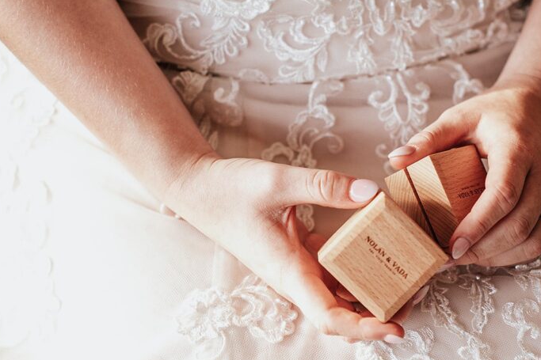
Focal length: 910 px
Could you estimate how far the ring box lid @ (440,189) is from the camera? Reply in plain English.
The ring box lid @ (440,189) has a depth from the camera of 0.451 m.

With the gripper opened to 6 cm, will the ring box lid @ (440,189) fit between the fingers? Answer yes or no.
yes

